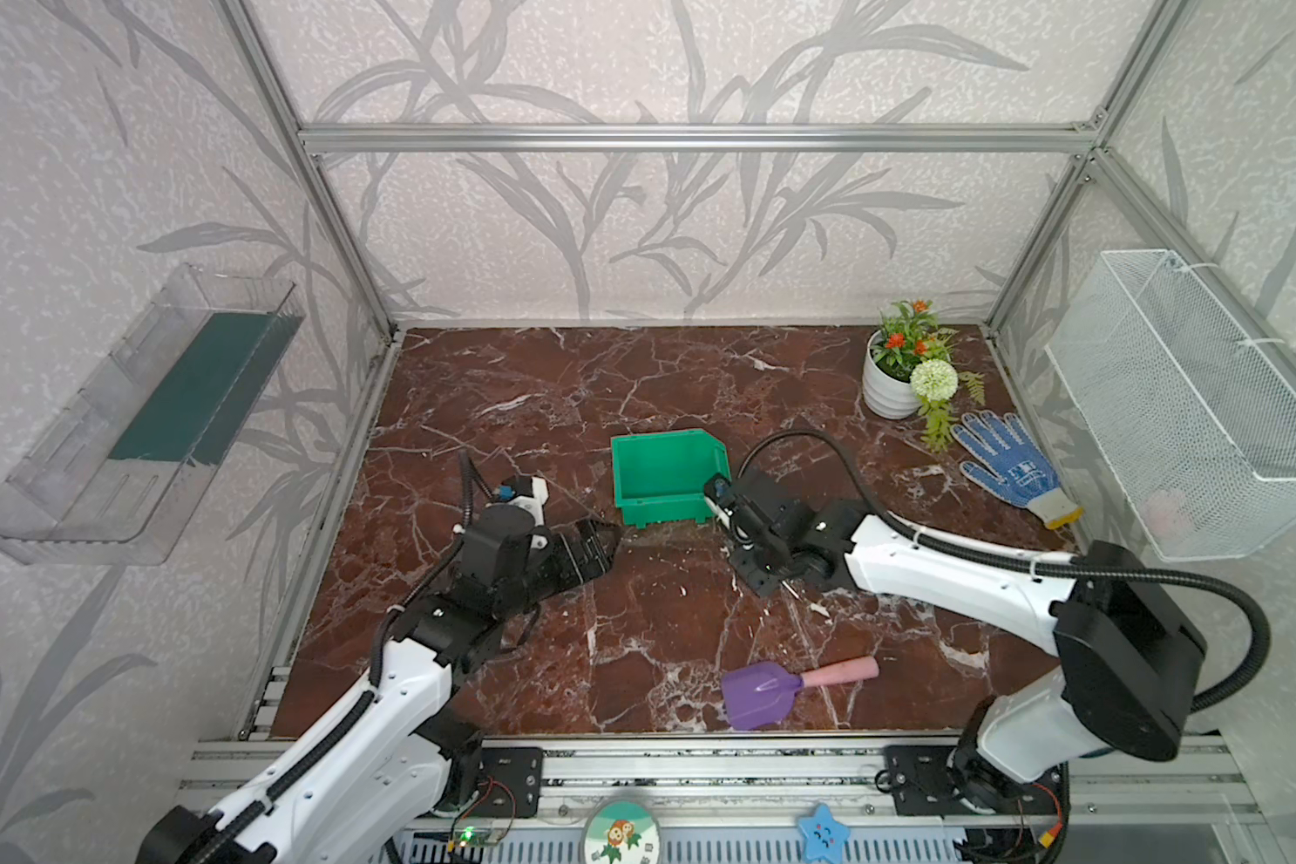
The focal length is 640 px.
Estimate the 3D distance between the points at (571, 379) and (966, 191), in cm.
74.5
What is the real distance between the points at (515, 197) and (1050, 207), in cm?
88.9
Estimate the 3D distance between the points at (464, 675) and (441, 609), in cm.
6.3
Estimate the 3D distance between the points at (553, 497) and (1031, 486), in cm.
75.1
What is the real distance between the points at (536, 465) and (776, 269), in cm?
56.1
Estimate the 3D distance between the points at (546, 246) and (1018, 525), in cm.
89.4
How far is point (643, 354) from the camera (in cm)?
120.2
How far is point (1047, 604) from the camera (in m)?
0.461
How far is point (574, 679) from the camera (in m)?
0.832
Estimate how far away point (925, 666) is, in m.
0.845
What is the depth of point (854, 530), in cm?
59.5
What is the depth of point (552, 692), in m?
0.822
